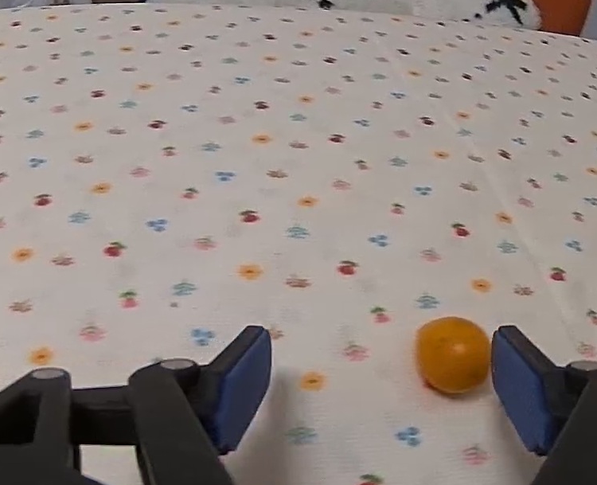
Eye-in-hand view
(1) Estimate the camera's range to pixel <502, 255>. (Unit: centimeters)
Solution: I'd say 23.6 cm.
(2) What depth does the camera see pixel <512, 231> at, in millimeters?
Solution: Approximately 247 mm.
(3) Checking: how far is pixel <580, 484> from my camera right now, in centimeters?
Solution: Its depth is about 6.0 cm.
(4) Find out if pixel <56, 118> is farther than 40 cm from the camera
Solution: No
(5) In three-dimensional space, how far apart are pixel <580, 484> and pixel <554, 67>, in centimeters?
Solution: I'd say 39.5 cm.
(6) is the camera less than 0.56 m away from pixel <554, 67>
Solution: Yes
